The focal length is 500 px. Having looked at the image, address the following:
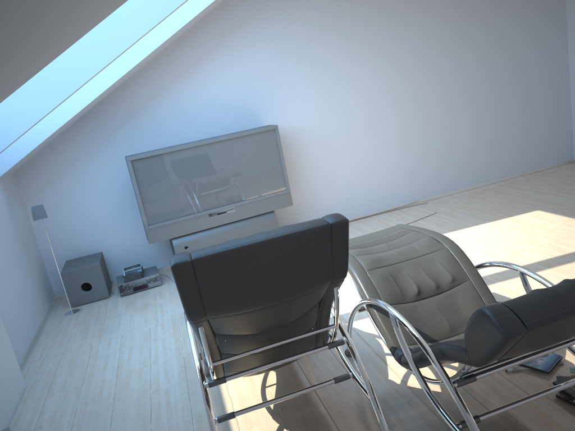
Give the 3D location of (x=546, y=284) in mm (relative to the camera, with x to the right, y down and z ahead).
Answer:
(1276, 339, 2452)

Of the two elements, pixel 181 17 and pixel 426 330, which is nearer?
pixel 426 330

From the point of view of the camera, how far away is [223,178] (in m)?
5.53

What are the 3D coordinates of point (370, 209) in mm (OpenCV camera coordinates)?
(1094, -78, 6577)

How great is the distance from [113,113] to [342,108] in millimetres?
2710

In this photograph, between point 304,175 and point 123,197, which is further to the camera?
point 304,175

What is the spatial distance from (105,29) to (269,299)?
2.46 metres

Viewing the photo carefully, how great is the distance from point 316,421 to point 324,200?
3.86 m

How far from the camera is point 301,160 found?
20.3 feet

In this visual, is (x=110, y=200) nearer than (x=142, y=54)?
No

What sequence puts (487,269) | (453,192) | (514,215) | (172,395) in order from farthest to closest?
(453,192) → (514,215) → (487,269) → (172,395)

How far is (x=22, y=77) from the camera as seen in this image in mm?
2125

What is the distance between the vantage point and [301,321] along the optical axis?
2.45 metres

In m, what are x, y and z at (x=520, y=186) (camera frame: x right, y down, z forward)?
(3.10, -0.39, 6.62)

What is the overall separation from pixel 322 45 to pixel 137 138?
2.45 m

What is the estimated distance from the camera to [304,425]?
2767 mm

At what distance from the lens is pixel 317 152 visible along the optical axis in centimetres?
624

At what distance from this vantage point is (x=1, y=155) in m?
4.70

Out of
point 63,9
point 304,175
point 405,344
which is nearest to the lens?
point 63,9

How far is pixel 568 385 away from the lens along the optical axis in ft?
7.27

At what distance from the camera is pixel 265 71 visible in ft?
19.3

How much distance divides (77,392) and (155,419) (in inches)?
34.0

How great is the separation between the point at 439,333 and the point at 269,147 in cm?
340
